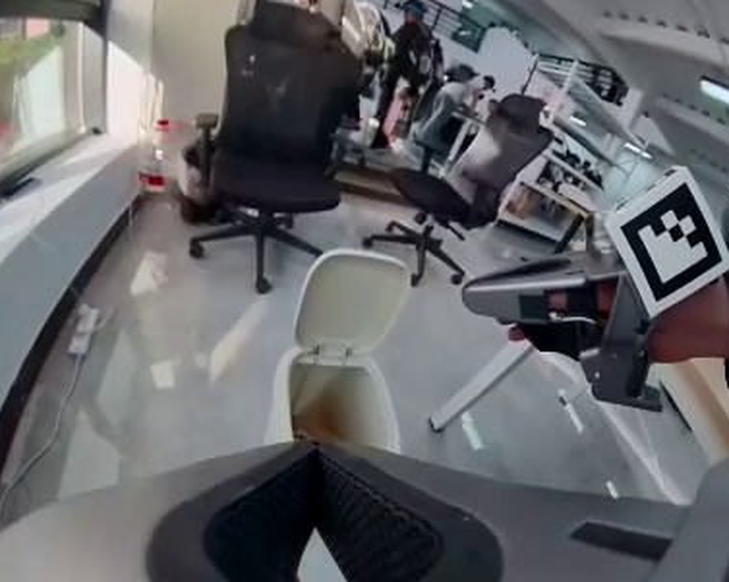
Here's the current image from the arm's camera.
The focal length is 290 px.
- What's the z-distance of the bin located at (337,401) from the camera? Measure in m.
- 0.685 metres.
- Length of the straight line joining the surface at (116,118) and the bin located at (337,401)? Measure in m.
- 1.737 metres.
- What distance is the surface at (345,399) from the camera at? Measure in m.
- 0.659 metres.
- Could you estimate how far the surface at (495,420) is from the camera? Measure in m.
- 1.130 metres.
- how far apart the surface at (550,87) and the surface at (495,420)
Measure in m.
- 3.365 metres.
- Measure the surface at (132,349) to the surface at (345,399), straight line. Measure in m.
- 0.708 metres.
